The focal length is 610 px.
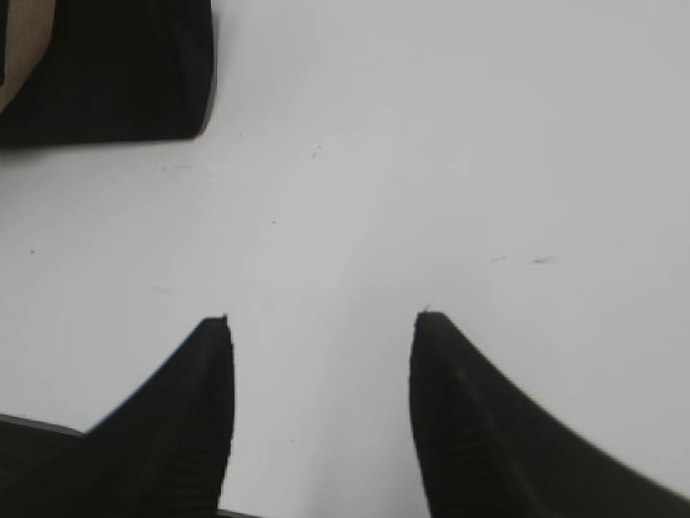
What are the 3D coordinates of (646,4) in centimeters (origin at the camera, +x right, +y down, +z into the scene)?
(27.5, -23.2, 56.1)

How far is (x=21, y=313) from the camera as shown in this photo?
1.218ft

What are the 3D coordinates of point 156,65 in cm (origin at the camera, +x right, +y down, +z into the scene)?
(-12.3, -12.7, 39.6)

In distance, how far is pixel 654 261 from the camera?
41.2 centimetres

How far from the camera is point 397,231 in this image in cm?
41.5

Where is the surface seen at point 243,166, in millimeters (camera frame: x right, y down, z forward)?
(-73, -67, 440)

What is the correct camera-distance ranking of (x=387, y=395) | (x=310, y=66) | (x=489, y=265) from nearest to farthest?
(x=387, y=395) → (x=489, y=265) → (x=310, y=66)

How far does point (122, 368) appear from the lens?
355mm

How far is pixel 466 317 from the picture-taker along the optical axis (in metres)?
0.38

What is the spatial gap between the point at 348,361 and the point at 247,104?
22.6 centimetres

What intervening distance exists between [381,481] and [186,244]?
0.19 meters

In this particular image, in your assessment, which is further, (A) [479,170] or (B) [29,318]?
(A) [479,170]

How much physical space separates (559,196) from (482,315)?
11.6 cm

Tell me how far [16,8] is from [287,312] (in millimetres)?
242

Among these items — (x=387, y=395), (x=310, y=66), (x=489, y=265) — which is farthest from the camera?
(x=310, y=66)

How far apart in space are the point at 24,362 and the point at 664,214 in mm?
425

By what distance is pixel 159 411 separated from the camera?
8.4 cm

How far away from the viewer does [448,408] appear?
0.315 ft

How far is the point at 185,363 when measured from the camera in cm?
9.6

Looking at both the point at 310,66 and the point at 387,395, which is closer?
the point at 387,395

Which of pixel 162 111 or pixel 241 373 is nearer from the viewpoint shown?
pixel 241 373

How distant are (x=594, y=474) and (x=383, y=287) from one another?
0.32 metres

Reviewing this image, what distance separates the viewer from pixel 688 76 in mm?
510
